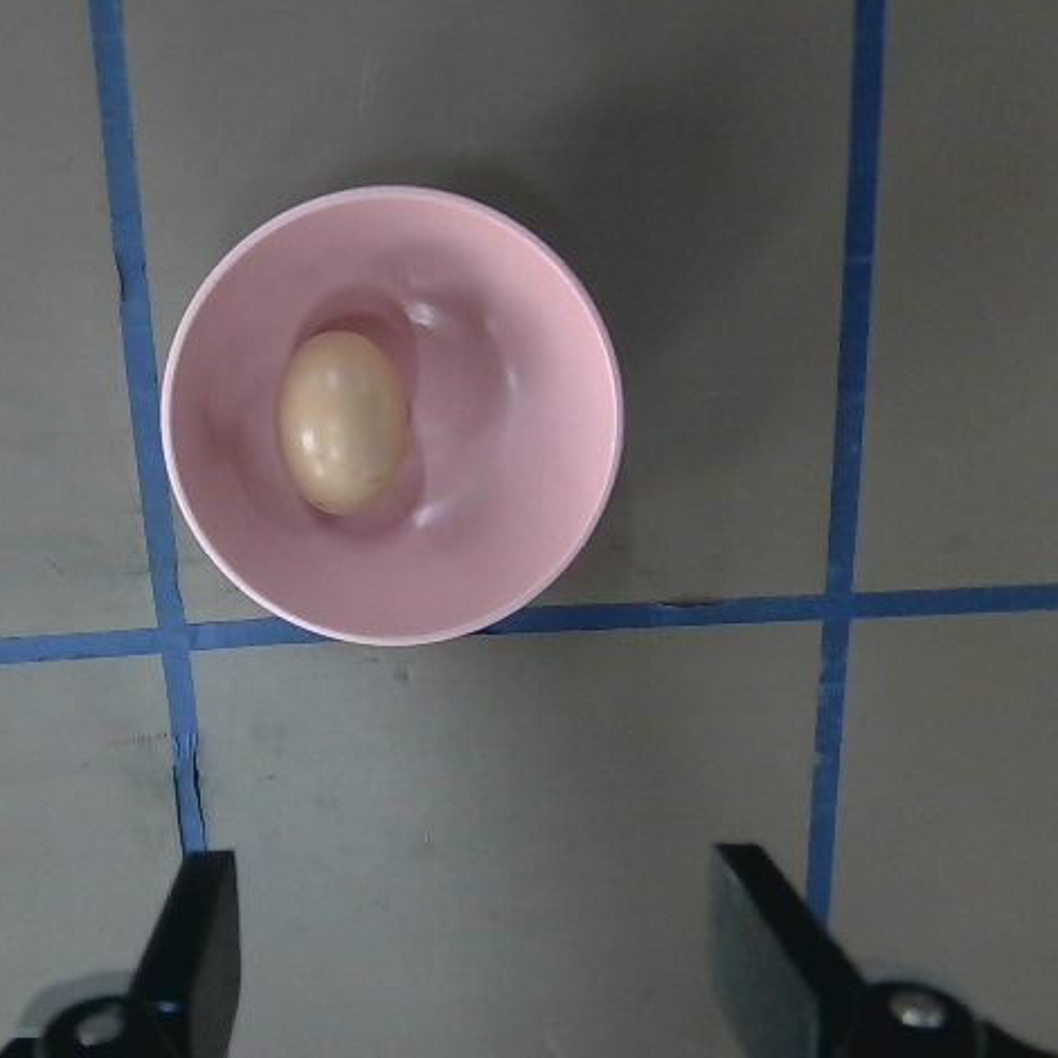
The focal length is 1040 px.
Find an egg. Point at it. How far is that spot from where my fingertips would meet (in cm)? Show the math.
Where the fingertips would meet: pixel (467, 895), depth ~ 16.0 cm
Egg: pixel (343, 415), depth ~ 32.8 cm
Ahead = object depth - fingertip depth = 32.8 - 16.0 = 16.8 cm
Right of the fingertips ~ -2.7 cm
Down from the fingertips ~ -9.0 cm
Total distance = sqrt(ahead**2 + right**2 + down**2) = sqrt(16.8**2 + (-2.7)**2 + (-9.0)**2) = 19.2 cm
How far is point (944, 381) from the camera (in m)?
0.353
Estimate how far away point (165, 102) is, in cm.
33.1
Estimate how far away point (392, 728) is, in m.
0.387
